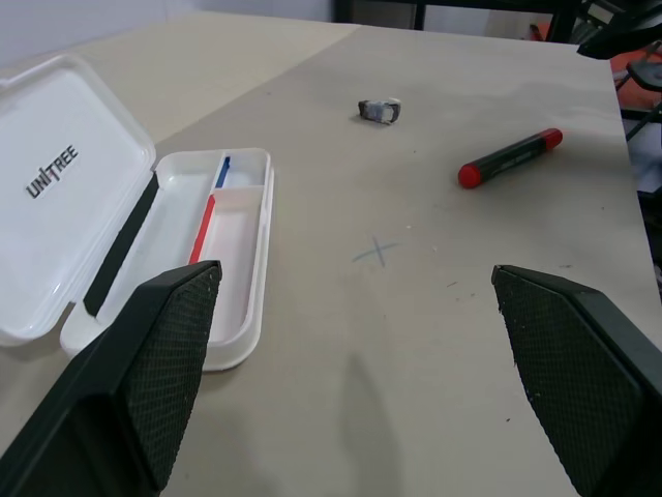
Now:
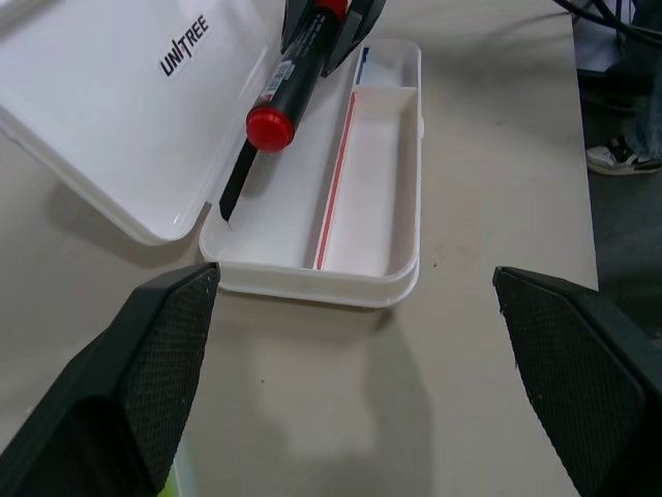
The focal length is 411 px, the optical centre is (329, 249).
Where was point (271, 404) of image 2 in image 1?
out of view
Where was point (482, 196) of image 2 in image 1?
hidden
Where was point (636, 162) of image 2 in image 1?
out of view
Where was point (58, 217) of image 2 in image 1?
hidden
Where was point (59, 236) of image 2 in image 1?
hidden
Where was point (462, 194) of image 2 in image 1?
hidden
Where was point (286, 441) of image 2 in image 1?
out of view
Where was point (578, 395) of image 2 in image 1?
on the gripper
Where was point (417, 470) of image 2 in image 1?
out of view
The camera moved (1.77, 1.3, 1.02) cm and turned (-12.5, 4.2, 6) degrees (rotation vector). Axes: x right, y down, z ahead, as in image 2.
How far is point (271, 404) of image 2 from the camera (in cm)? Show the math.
In image 1: out of view, so can't triangulate
Depth by eye ~ 14.8 cm
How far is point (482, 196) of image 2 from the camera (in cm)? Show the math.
In image 1: hidden, so can't triangulate
Depth by eye ~ 20.7 cm
